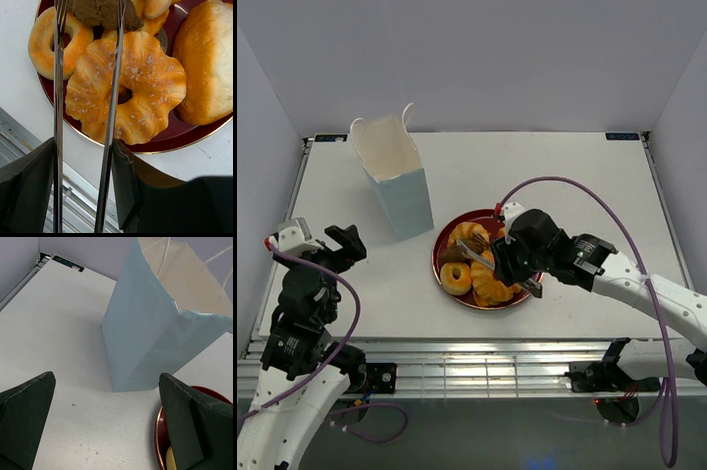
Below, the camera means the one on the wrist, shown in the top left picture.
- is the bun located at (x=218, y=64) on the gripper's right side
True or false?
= true
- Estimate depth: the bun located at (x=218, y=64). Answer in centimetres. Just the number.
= 20.1
